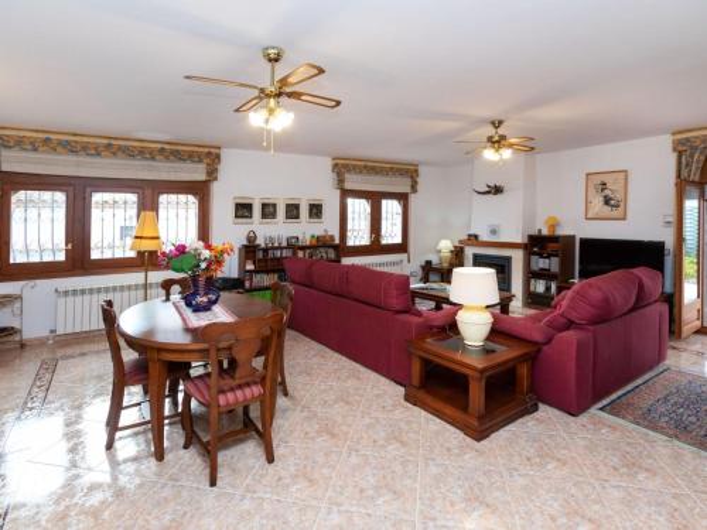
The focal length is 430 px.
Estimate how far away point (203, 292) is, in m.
3.277
